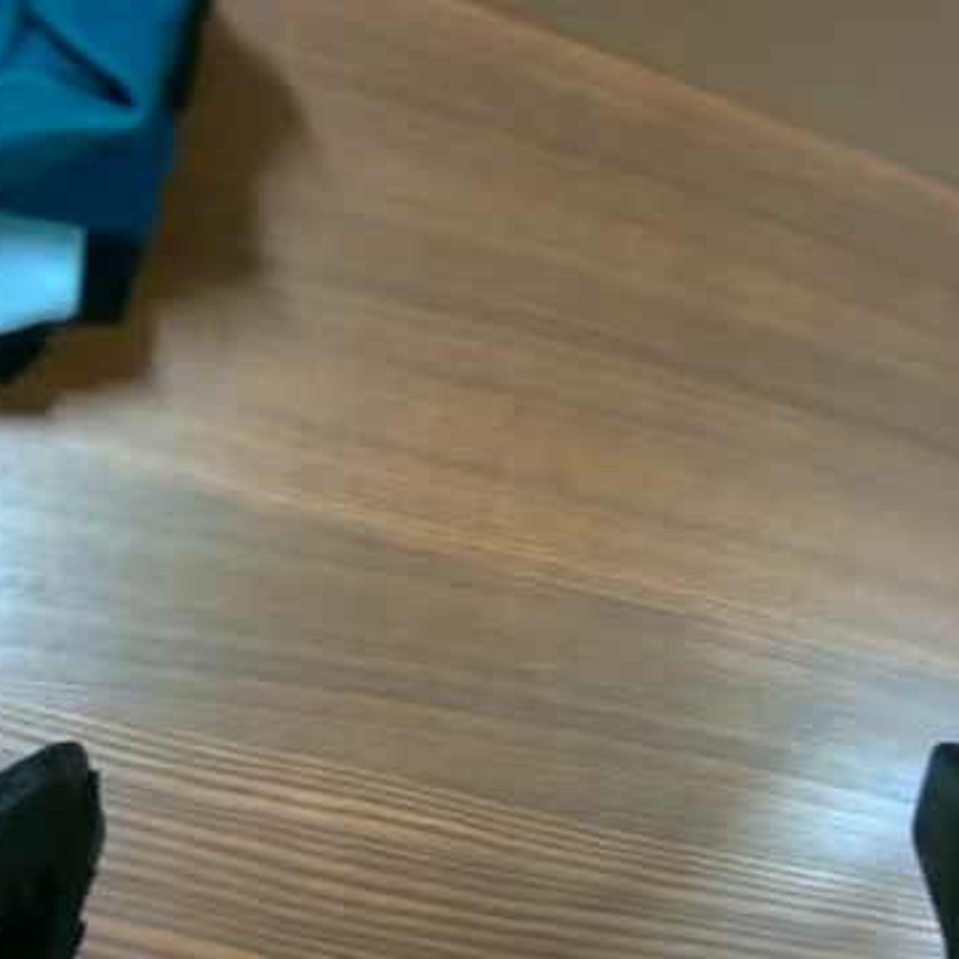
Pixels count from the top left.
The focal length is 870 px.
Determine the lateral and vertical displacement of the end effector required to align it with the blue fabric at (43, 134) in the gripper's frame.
The in-plane displacement from the gripper axis to the blue fabric at (43, 134) amounts to 19.3 cm to the left and 4.5 cm up.
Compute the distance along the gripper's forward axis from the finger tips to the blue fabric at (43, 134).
About 30.5 cm.
